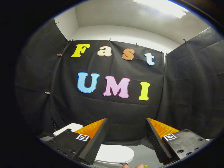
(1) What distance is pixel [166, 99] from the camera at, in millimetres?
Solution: About 914 mm.
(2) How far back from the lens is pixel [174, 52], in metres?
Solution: About 0.885 m.
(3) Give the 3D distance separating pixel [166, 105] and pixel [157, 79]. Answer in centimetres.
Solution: About 50.3 cm.
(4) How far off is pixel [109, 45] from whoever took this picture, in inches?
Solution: About 45.7 in.
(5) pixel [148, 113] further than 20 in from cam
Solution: Yes.
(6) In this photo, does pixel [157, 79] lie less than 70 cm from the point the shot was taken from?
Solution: No.
